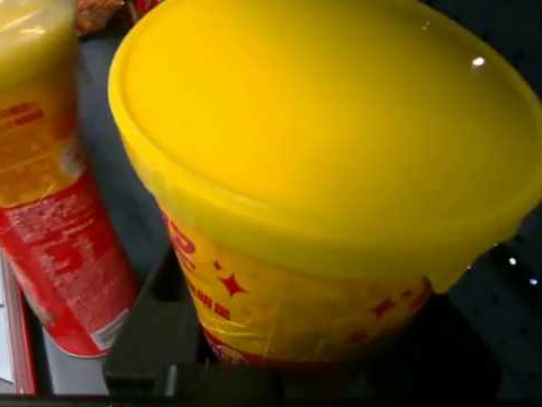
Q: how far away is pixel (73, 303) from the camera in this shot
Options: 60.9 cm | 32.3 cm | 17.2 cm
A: 17.2 cm
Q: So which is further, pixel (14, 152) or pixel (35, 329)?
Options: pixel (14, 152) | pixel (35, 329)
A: pixel (35, 329)
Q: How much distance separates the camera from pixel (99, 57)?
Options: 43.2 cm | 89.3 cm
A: 43.2 cm
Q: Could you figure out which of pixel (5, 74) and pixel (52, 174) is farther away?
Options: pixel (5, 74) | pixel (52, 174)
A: pixel (52, 174)
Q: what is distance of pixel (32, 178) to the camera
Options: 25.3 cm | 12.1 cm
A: 12.1 cm
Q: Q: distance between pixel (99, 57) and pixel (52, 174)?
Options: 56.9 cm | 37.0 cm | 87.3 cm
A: 37.0 cm
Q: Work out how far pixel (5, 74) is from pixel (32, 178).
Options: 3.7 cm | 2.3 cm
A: 3.7 cm
